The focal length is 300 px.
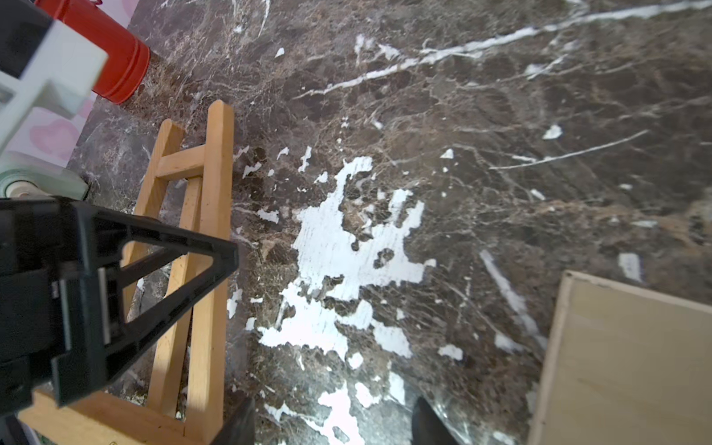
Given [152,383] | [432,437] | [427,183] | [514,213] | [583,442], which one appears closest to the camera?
[432,437]

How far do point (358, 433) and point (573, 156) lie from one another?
0.178 meters

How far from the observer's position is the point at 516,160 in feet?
0.563

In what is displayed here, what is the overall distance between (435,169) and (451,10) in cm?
11.0

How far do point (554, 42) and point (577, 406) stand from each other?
0.173 meters

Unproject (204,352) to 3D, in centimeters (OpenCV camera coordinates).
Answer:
(-9.6, 7.6, 18.3)

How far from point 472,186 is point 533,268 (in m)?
0.049

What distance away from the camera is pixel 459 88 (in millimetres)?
194

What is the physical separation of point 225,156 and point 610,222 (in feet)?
0.779

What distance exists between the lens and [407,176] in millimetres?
194

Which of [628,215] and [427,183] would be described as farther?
[427,183]

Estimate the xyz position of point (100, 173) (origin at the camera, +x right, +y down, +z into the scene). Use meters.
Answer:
(-0.337, -0.060, 0.362)

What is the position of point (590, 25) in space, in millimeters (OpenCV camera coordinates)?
(127, -101, 173)

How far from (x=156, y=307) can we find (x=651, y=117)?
0.247m

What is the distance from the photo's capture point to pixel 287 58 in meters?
0.267

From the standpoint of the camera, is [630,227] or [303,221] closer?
[630,227]

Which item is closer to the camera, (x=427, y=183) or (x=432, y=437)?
(x=432, y=437)

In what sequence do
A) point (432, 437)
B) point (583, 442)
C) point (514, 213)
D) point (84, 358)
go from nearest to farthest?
point (432, 437) < point (84, 358) < point (583, 442) < point (514, 213)

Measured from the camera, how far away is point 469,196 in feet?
0.579

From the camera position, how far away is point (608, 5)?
0.561 feet

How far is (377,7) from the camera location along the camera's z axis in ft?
0.777

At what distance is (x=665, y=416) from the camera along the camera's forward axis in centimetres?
12.8

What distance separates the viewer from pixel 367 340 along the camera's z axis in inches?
7.09
